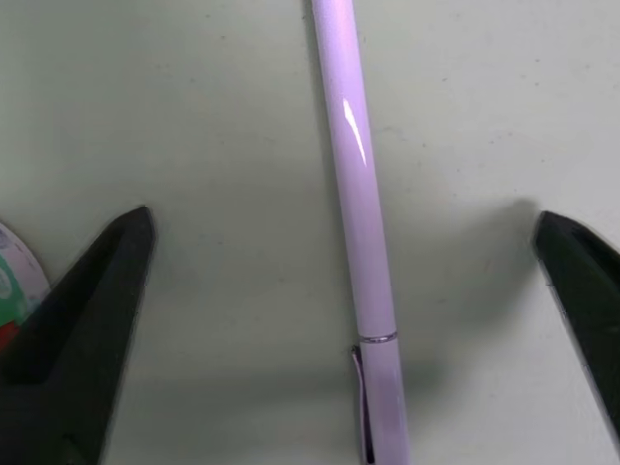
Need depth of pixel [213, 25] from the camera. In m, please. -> 0.124 meters
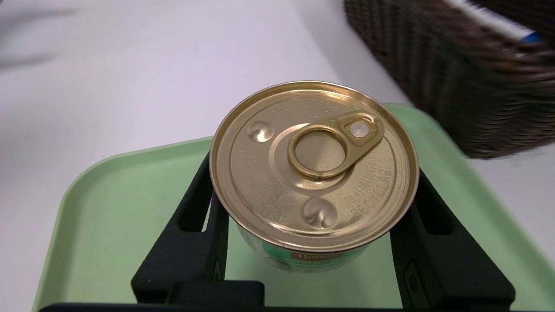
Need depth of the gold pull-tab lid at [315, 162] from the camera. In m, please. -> 0.091 meters
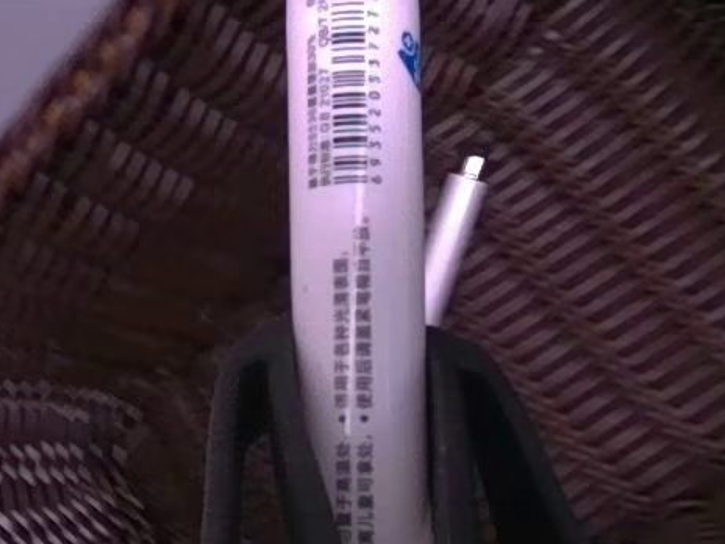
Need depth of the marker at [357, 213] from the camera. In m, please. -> 0.115 meters
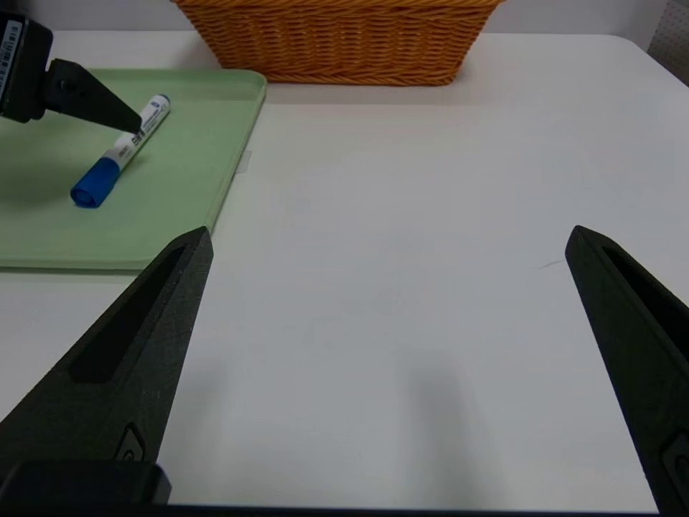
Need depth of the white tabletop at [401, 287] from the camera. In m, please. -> 0.252 meters
